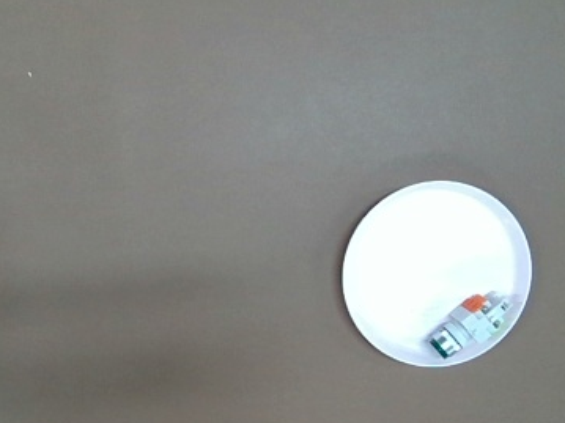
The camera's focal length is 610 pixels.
Ignore everything else; how wide is the white plate at (438, 242)?
Answer:
roughly 0.185 meters
